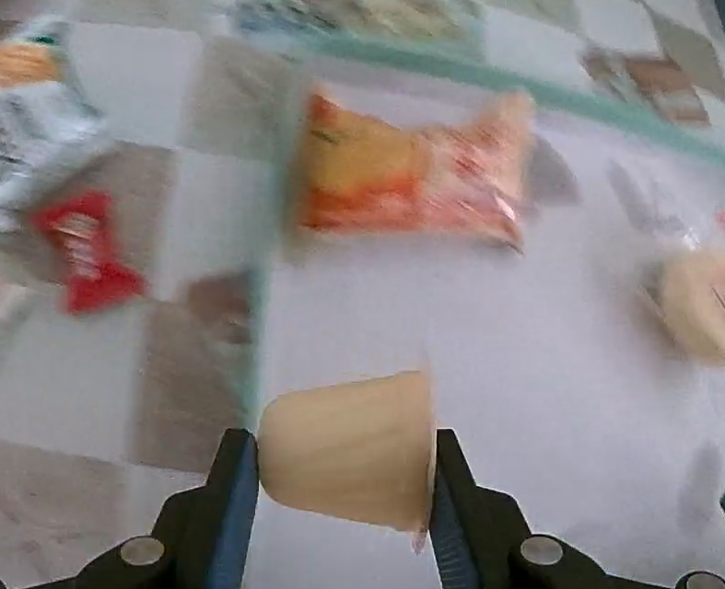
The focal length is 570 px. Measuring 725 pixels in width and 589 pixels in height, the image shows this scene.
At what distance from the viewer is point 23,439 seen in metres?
0.172

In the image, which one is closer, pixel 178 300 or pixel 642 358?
pixel 178 300

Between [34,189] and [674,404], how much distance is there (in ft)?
0.971

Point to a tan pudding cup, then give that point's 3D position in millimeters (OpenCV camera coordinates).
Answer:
(351, 452), at (-2, 32, 111)

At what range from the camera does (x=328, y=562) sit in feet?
0.619

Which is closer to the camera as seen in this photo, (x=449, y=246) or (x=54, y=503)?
(x=54, y=503)

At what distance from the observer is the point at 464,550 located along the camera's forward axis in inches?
3.30

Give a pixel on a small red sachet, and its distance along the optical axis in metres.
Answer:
(84, 248), 0.181 metres

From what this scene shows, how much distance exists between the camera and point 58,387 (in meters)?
0.180

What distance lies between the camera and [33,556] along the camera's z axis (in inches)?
6.41

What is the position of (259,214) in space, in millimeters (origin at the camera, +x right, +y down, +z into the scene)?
(-40, -31, 215)

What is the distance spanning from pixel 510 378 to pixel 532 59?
6.58 inches

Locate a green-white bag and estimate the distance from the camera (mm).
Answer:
[14, 128], 171 mm

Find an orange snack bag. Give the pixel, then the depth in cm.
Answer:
(415, 170), 19.1 cm

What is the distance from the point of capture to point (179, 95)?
21.7 centimetres

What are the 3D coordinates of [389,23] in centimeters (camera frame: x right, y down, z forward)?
(1.4, -13.2, 25.3)

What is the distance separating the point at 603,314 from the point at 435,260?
8.6 cm

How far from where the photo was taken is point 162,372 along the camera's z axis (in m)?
0.192

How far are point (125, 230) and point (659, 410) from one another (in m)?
0.248

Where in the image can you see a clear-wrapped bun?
[710, 300]

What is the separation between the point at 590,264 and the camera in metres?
0.247

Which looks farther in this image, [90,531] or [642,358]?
[642,358]
